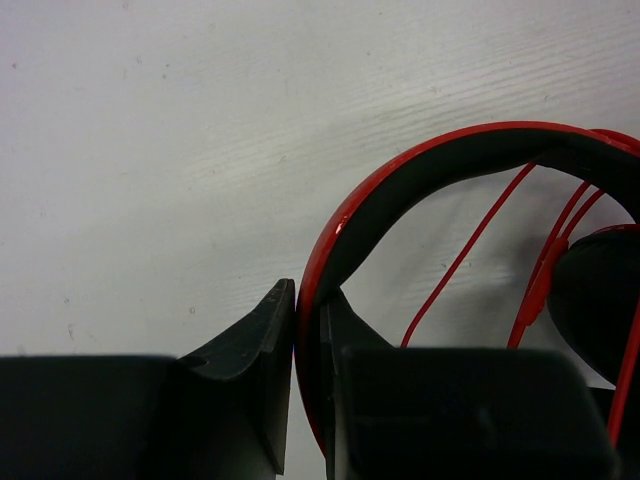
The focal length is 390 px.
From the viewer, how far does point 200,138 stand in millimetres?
231

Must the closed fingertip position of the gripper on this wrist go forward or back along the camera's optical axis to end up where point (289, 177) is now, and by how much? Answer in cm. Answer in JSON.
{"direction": "forward", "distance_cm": 7.7}

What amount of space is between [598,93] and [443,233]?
0.102m

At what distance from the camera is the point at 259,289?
24.2 cm

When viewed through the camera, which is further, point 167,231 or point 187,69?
point 167,231

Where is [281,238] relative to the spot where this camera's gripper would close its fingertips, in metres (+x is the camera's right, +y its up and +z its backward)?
(-0.019, 0.020, -0.084)

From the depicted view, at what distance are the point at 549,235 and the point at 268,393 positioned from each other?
17.4 centimetres

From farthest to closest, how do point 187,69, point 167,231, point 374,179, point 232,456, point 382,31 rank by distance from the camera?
point 167,231 > point 187,69 > point 382,31 > point 374,179 > point 232,456

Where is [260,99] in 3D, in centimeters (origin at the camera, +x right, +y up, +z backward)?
(-3.5, 8.3, -22.1)

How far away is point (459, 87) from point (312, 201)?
0.325ft

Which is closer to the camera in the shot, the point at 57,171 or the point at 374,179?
the point at 374,179

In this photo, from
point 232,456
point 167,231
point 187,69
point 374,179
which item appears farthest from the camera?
point 167,231

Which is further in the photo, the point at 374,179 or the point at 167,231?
the point at 167,231

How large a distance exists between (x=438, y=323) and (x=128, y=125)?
0.725ft

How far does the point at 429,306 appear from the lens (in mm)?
226

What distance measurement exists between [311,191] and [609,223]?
6.29 inches

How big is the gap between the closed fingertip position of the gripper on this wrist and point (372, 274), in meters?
0.086

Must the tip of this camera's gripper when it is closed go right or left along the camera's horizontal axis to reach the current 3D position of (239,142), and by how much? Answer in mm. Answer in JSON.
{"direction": "left", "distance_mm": 43}

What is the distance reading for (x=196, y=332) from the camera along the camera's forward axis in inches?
10.01

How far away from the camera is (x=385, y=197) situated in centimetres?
12.8

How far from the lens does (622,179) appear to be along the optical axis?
145 mm

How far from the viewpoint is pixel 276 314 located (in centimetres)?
10.7

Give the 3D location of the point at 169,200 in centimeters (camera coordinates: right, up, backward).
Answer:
(-9.5, 2.8, -24.1)

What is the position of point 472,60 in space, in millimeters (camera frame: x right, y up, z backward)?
(77, 95, -200)

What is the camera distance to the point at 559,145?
13.5 centimetres

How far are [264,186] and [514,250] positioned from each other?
14.5cm

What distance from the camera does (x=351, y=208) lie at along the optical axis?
126 millimetres
